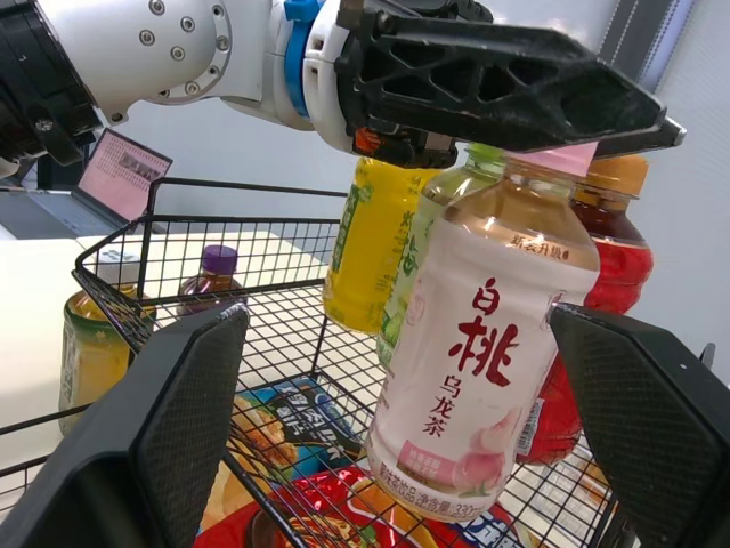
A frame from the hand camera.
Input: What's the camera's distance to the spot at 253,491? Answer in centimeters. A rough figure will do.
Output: about 13 centimeters
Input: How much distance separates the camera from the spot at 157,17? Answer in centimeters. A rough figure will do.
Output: about 17 centimeters
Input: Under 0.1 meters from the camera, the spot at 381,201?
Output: no
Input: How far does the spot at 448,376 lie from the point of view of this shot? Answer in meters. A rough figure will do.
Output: about 0.16 meters
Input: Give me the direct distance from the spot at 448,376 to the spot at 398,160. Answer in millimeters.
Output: about 84 millimeters
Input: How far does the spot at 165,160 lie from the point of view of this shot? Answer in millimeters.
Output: about 1055 millimeters
